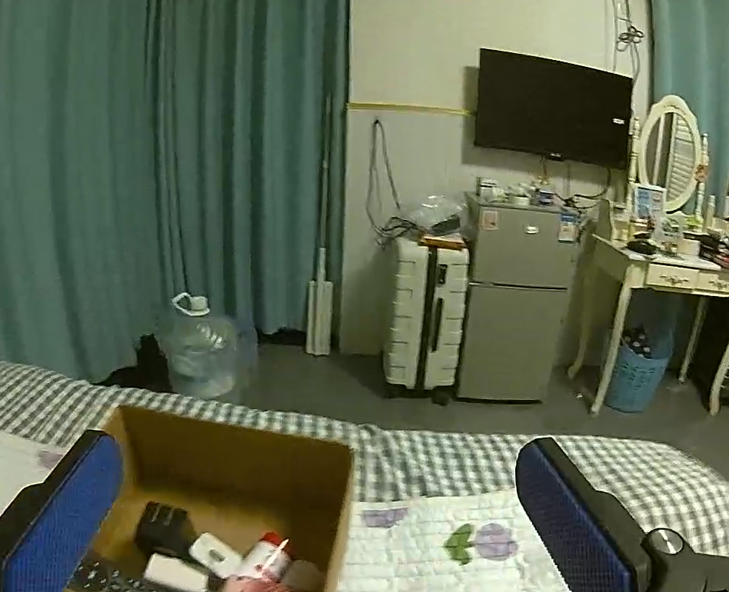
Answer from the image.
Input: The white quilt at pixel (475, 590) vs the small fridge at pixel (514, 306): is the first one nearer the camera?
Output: yes
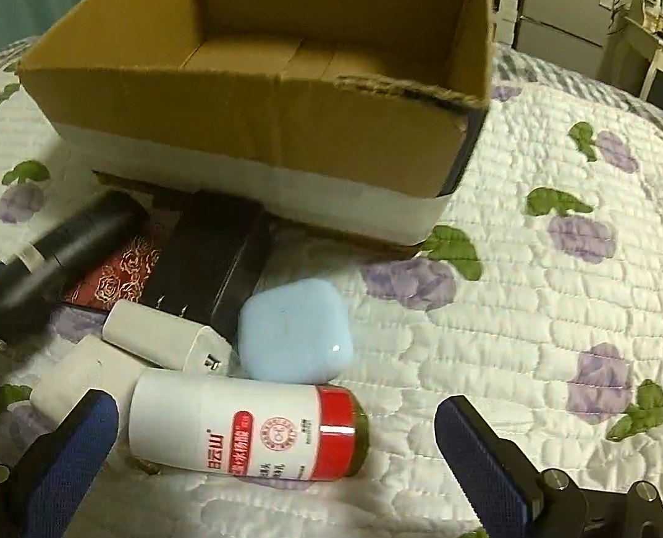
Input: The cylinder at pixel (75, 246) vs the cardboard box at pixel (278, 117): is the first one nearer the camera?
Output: no
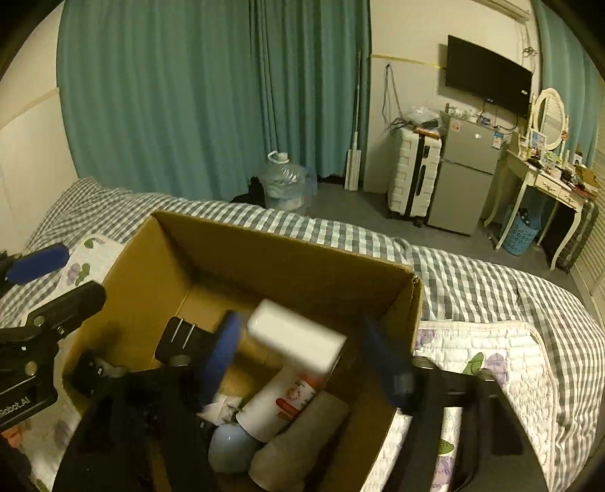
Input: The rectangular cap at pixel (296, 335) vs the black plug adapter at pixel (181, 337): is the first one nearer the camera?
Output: yes
